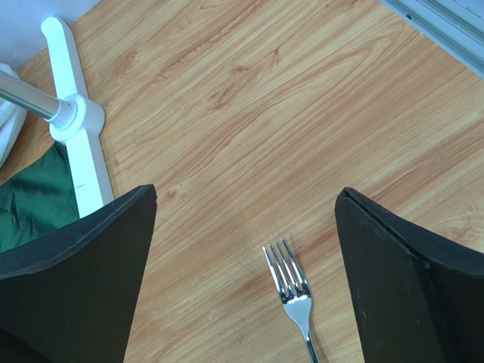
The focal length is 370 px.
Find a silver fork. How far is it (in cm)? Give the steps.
Location: (292, 285)
Edge pixels: (282, 306), (311, 296)
Span in pixels = sqrt((311 - 282)^2 + (306 - 296)^2) = 31 px
Physical span: about 2.2 cm
Depth = focal length * physical span / span in pixels = 370 * 2.2 / 31 = 26.3 cm
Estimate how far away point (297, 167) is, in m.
0.309
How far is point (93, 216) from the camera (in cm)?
11.1
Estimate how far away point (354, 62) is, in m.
0.327
